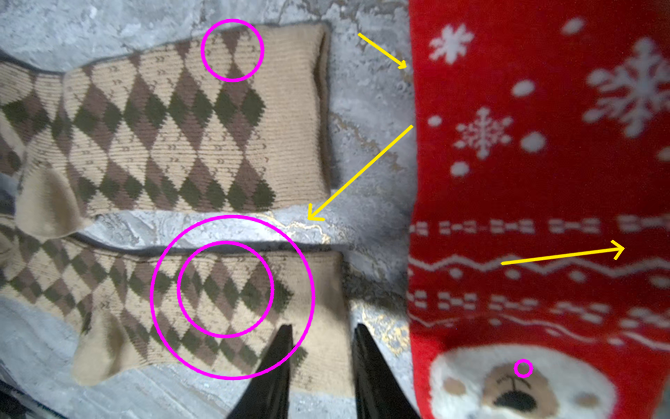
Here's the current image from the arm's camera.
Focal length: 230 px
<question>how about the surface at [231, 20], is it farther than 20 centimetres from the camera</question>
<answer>Nope</answer>
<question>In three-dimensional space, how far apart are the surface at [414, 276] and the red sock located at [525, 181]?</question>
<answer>4.9 centimetres</answer>
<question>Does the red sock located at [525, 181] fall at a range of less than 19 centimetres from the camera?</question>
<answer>Yep</answer>
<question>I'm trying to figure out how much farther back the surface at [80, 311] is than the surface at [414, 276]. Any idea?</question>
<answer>9.0 centimetres</answer>
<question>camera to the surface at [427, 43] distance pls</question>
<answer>8.3 centimetres</answer>
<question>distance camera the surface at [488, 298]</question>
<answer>8.4 centimetres</answer>
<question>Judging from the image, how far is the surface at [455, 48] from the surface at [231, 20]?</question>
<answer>9.3 centimetres</answer>
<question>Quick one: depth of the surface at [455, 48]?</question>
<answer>8.1 centimetres</answer>
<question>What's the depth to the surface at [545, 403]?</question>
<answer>9.1 centimetres</answer>
